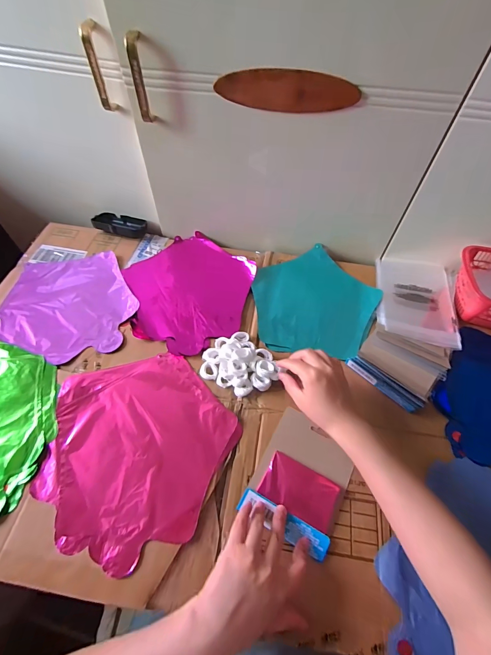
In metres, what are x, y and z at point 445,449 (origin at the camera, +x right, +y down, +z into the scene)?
(0.287, 0.175, 0.458)

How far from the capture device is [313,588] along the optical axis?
0.371 metres

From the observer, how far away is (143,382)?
0.489 m

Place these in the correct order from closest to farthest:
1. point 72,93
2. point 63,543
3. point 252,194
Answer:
point 63,543, point 252,194, point 72,93

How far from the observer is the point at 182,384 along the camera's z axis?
0.490m

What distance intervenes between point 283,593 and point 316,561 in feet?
0.246

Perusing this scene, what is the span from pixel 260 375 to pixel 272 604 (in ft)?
0.860

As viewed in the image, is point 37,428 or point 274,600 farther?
point 37,428

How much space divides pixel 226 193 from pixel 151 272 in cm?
22.4

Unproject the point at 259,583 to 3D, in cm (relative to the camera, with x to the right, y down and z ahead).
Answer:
(1.4, 25.6, 32.0)

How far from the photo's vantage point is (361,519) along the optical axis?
40.7 centimetres

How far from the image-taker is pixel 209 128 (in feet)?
1.936

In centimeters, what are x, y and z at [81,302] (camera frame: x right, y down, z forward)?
(-29.9, -4.5, 58.2)

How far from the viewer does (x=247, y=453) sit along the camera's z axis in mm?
444

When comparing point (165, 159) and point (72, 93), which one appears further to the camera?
point (72, 93)

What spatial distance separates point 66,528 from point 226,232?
22.28 inches

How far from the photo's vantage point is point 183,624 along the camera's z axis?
30.0cm

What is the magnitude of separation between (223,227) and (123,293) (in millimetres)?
249

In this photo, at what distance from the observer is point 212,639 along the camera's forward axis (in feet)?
0.956

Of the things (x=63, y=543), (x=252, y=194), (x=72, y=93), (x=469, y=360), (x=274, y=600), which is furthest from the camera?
(x=72, y=93)

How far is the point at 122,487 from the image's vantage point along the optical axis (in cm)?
41.3

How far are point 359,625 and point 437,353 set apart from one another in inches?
15.17

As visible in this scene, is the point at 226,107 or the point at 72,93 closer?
the point at 226,107
